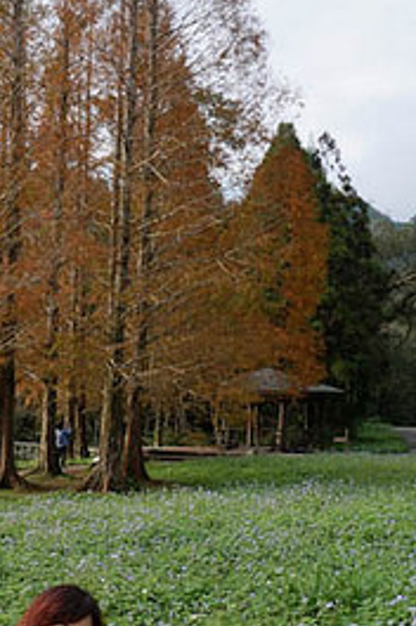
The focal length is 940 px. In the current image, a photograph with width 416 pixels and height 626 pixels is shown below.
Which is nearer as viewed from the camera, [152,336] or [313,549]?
[313,549]

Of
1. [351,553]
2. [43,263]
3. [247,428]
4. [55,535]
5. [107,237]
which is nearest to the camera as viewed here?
[351,553]

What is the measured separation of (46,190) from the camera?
16820 mm

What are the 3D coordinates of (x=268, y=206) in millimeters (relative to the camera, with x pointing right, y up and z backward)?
(1085, 1956, -17896)

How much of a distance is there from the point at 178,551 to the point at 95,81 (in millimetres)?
11082

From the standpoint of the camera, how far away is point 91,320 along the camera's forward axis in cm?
1686

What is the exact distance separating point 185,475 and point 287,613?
45.7ft

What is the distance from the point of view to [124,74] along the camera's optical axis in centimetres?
1670

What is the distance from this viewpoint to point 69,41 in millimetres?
17242

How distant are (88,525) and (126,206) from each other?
7.62 meters

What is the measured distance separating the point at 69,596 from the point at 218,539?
20.0 ft

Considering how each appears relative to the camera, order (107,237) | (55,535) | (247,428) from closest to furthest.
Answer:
(55,535), (107,237), (247,428)

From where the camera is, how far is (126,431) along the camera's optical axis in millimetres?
17617

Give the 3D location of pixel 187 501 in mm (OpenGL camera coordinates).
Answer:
(-273, -2522, -12501)

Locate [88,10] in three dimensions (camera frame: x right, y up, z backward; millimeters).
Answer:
(-2162, 5401, -17122)

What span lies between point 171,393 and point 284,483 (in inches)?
274

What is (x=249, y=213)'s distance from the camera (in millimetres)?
18089

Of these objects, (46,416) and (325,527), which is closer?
(325,527)

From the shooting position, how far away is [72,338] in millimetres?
17223

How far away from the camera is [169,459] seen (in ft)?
88.4

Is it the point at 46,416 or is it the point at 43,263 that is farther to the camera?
the point at 46,416

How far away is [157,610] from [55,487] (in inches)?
453

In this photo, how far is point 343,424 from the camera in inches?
1635
